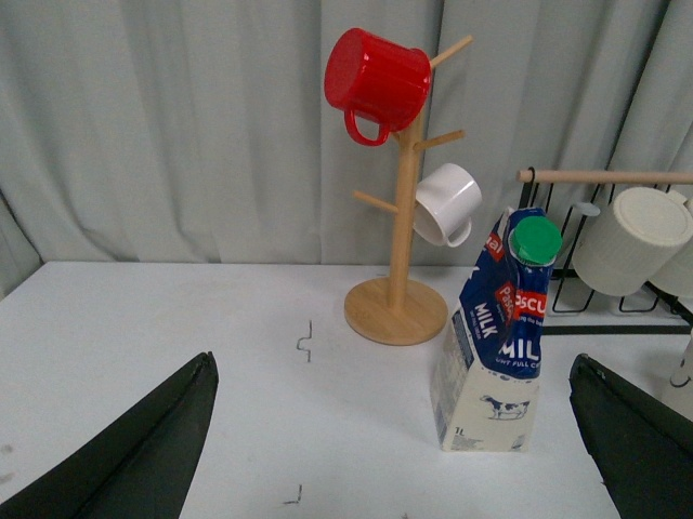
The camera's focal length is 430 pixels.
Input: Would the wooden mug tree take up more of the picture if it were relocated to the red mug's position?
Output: yes
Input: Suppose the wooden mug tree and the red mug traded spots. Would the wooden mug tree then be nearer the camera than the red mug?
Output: yes
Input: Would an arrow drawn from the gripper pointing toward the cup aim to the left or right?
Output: right
